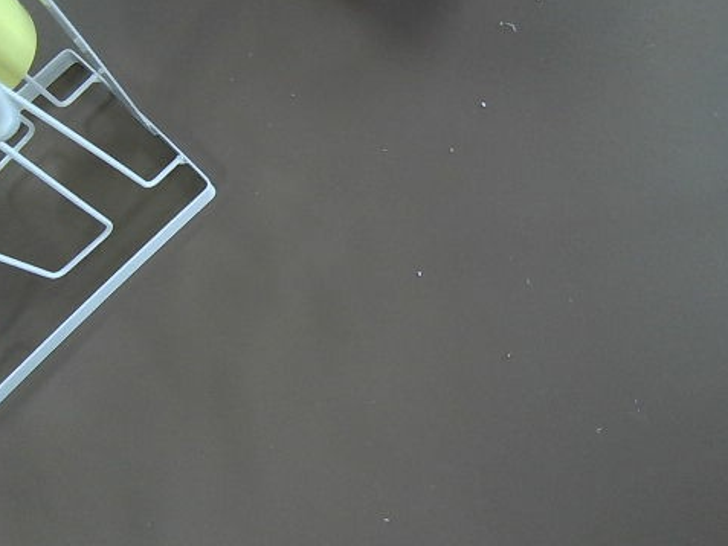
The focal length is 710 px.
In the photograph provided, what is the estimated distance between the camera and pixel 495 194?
0.411 m

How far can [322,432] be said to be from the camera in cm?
38.4

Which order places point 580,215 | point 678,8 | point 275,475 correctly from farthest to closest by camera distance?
1. point 678,8
2. point 580,215
3. point 275,475

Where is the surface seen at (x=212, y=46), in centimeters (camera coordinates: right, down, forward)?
(-9.4, -14.1, 43.8)

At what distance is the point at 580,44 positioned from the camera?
0.431 m

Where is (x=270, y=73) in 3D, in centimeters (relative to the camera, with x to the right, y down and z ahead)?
(-5.7, -12.2, 43.2)

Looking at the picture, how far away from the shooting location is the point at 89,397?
1.287ft

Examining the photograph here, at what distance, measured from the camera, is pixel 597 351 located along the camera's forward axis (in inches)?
15.35

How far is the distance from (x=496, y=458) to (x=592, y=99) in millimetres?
216

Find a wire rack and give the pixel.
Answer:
(0,240)

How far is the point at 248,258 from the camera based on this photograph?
0.407m

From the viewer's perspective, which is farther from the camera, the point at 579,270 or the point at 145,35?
the point at 145,35

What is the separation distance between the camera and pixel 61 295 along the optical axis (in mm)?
405

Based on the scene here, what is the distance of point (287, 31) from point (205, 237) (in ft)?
0.460

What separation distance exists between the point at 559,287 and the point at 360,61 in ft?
0.590

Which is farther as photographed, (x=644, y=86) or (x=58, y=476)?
(x=644, y=86)

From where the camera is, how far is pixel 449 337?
0.394 m

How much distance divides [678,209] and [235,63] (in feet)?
0.905
